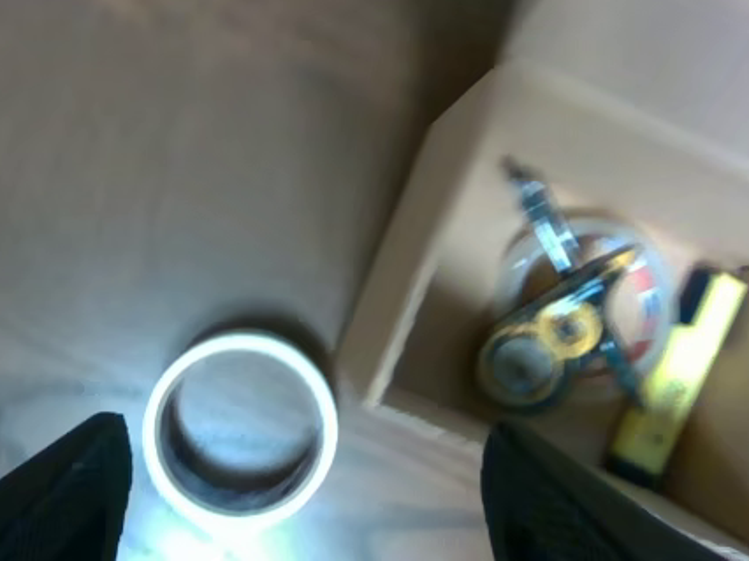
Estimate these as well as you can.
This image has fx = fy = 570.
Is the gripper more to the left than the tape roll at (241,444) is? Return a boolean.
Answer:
false
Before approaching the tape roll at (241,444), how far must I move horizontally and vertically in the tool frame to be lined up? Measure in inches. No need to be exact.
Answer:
1 to the left, then 6 down
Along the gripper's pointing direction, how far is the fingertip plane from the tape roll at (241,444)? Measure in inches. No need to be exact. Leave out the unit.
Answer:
6
